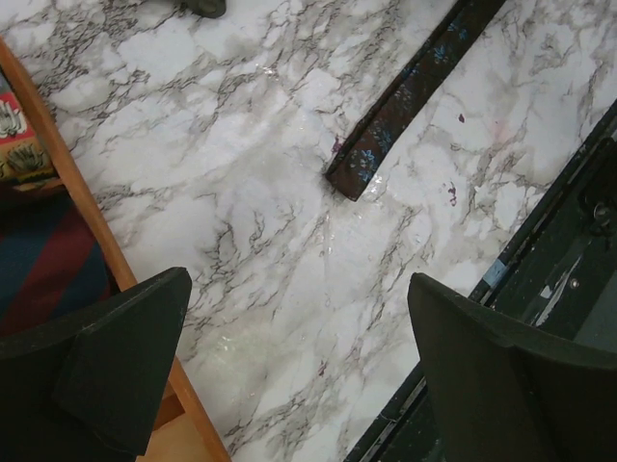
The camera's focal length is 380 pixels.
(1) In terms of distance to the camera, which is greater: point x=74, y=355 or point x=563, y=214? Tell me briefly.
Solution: Point x=563, y=214, I'd say.
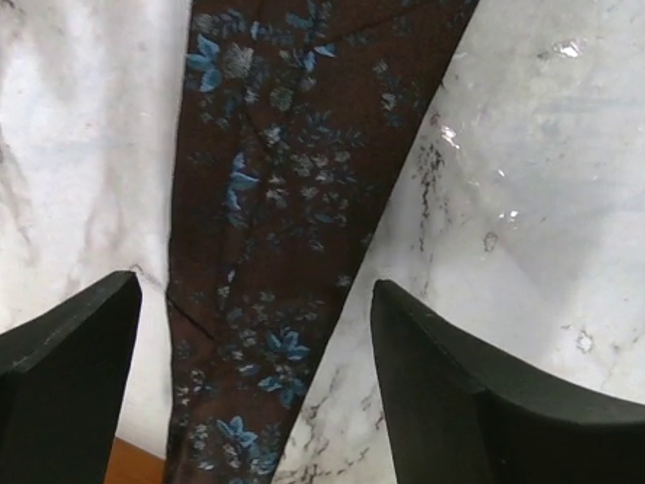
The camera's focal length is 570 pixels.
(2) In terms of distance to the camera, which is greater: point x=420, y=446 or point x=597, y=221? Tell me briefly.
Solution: Point x=597, y=221, I'd say.
